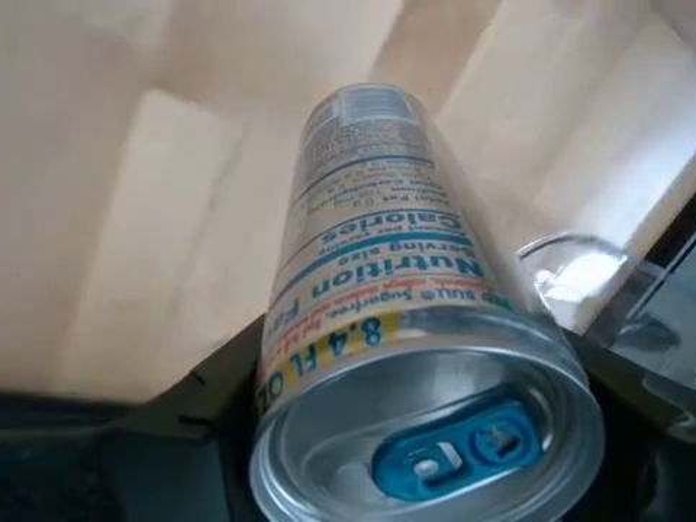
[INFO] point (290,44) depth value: 23 centimeters
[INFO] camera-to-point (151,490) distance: 5 centimeters
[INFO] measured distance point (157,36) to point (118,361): 19 centimeters
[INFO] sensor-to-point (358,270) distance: 8 centimeters
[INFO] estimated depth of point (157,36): 21 centimeters
